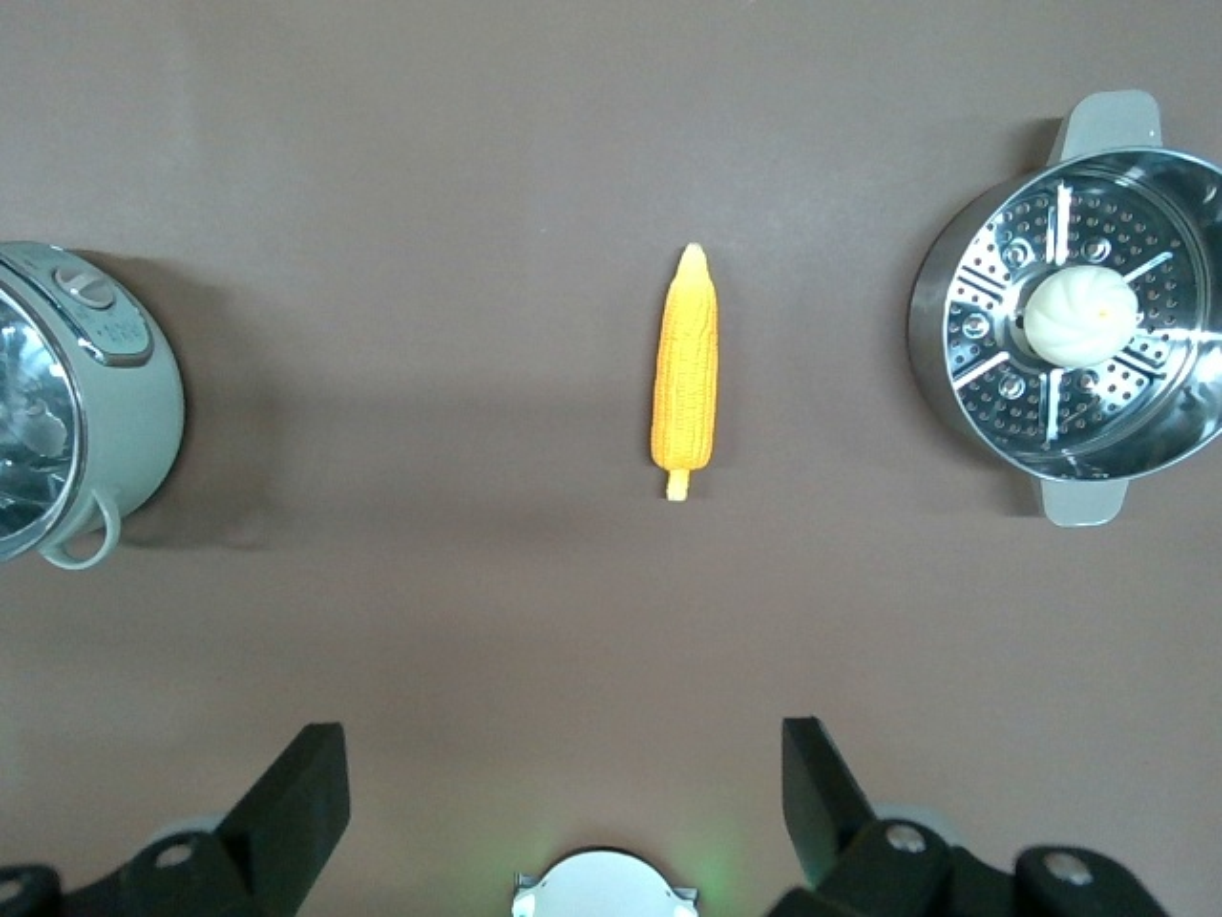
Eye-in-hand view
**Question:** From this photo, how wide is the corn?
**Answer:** Approximately 47 mm.

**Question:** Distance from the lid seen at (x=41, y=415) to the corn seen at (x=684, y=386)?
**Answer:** About 471 mm apart.

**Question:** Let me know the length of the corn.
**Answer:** It comes to about 207 mm.

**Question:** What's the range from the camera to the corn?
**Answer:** About 579 mm from the camera.

